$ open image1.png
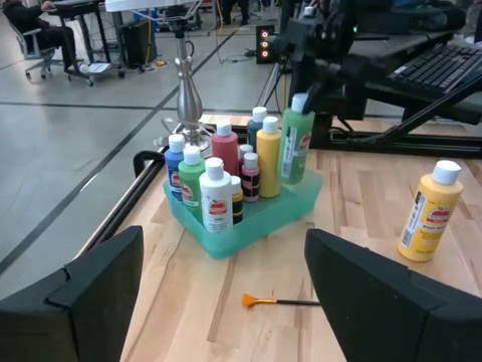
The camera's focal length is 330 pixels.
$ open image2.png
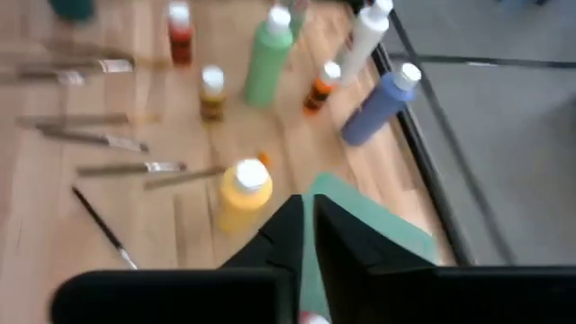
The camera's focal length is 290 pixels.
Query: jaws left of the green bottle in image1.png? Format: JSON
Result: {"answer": true}
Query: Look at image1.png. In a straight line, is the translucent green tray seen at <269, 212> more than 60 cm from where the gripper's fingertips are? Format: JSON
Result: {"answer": false}
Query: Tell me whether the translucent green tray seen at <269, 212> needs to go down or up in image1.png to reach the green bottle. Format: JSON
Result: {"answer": "up"}
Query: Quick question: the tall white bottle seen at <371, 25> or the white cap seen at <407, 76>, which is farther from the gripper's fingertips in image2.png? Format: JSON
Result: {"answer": "tall white bottle"}
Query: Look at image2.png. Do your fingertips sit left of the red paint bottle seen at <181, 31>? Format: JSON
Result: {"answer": false}
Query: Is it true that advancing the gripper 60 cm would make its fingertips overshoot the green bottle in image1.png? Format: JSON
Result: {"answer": true}
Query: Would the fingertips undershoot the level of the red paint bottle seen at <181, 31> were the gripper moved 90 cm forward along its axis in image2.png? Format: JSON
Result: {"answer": false}
